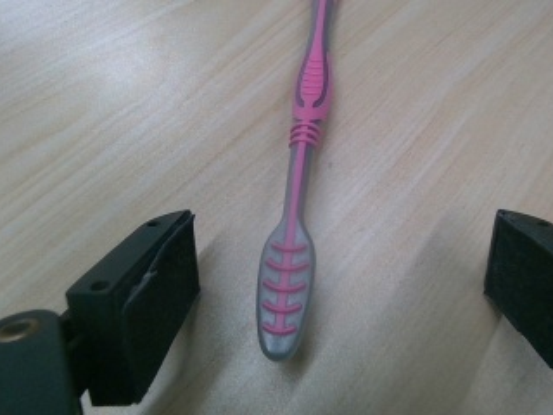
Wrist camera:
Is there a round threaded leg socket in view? no
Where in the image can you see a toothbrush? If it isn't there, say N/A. (289, 293)
